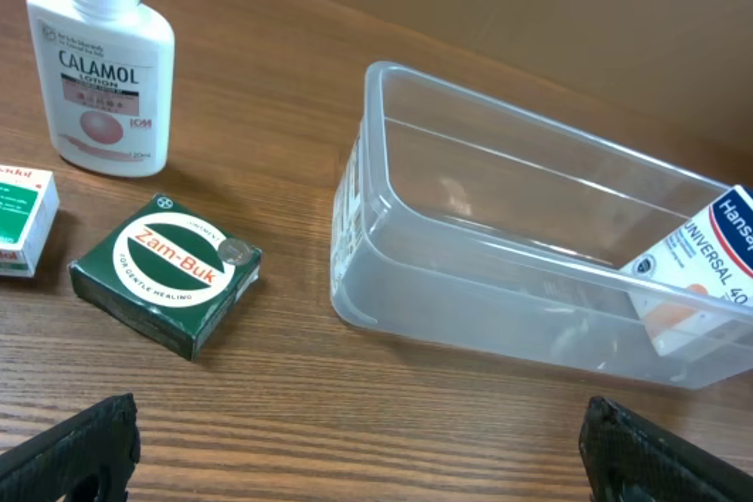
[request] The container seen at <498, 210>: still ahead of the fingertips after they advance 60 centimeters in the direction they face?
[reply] No.
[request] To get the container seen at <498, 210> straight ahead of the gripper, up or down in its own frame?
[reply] down
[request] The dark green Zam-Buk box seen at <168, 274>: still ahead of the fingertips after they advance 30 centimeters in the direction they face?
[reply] No.
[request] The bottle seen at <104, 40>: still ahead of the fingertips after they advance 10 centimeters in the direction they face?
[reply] Yes.
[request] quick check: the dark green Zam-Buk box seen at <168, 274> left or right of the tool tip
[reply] left
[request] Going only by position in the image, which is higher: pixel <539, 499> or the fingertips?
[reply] The fingertips.
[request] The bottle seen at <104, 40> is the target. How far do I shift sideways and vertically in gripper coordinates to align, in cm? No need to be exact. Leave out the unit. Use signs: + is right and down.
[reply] [-12, -7]
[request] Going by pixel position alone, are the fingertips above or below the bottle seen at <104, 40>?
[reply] Below.
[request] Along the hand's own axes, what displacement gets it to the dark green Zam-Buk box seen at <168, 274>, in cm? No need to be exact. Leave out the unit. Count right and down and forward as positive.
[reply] [-9, 3, 12]
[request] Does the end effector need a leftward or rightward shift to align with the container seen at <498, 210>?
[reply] right
